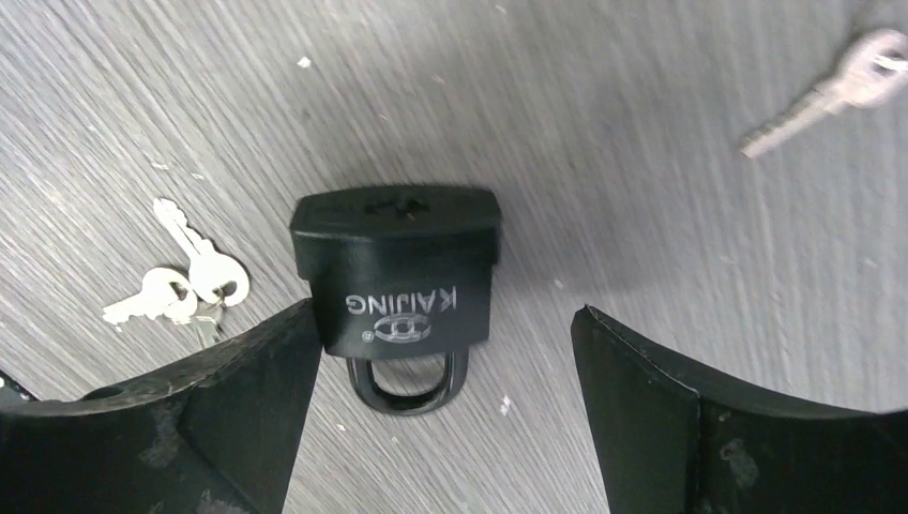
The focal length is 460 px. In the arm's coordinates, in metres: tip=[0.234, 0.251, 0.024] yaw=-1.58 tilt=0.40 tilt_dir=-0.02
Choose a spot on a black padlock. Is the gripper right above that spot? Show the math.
Black padlock: pixel (395, 243)
Where the gripper would land: (447, 310)
Gap right in the image ≈ -0.012 m
Gap up in the image ≈ 0.031 m
Image right, in the arm's axes = (cos(yaw), sin(yaw)) = (cos(-1.58), sin(-1.58)) = (-0.009, -1.000)
Image up, in the arm's axes = (-sin(yaw), cos(yaw)) = (1.000, -0.009)
Move = gap right × image right + gap up × image up = -0.012 × (-0.009, -1.000) + 0.031 × (1.000, -0.009) = (0.031, 0.012) m
Target = tip + move = (0.234, 0.251) + (0.031, 0.012) = (0.265, 0.263) m
Distance to move = √(0.031² + 0.012²) = 0.033 m
Lined up (within 0.02 m)? 0.033 ≥ 0.02, so no
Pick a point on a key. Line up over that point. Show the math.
Key: pixel (868, 79)
Where the gripper would land: (447, 310)
Gap right in the image ≈ 0.115 m
Gap up in the image ≈ 0.070 m
Image right, in the arm's axes = (cos(yaw), sin(yaw)) = (cos(-1.58), sin(-1.58)) = (-0.009, -1.000)
Image up, in the arm's axes = (-sin(yaw), cos(yaw)) = (1.000, -0.009)
Move = gap right × image right + gap up × image up = 0.115 × (-0.009, -1.000) + 0.070 × (1.000, -0.009) = (0.069, -0.116) m
Target = tip + move = (0.234, 0.251) + (0.069, -0.116) = (0.303, 0.135) m
Distance to move = √(0.069² + (-0.116)²) = 0.135 m
Lined up already (within 0.02 m)? 0.135 ≥ 0.02, so no
